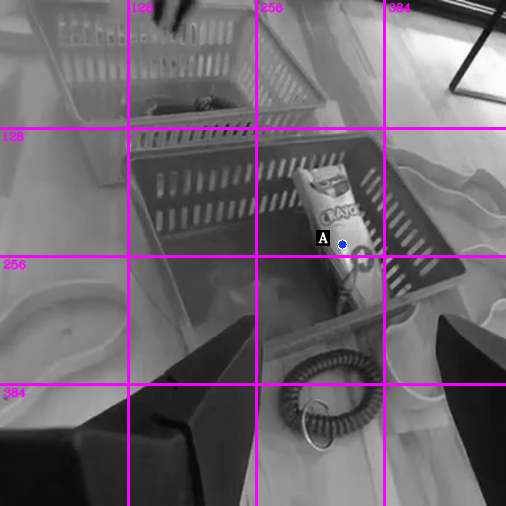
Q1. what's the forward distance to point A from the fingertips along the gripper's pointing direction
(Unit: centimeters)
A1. Close to 14.5 cm.

